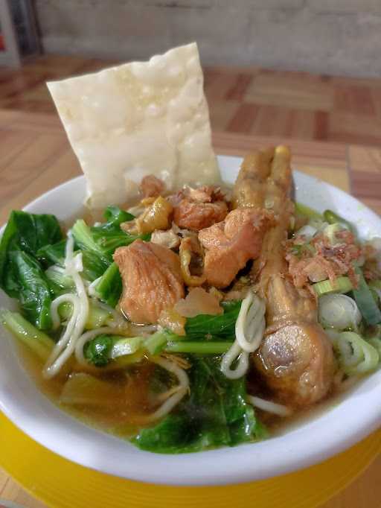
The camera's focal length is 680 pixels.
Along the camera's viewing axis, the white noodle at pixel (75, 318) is 28 cm out.
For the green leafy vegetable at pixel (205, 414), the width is 4 cm.
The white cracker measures 7 cm across.
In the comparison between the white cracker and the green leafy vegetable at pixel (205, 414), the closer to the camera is the green leafy vegetable.
